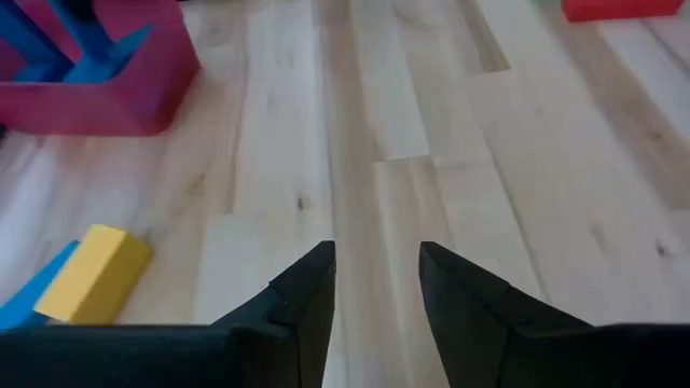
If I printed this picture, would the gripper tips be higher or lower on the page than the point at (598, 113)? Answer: lower
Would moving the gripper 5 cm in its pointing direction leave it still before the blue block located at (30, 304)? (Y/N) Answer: Y
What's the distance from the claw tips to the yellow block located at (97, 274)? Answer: 0.203 m
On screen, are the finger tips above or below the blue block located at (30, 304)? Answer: above
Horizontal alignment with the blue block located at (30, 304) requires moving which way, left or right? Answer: left
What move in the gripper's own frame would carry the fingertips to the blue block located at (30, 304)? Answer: 0.220 m to the left; 0.089 m down; 0.093 m forward
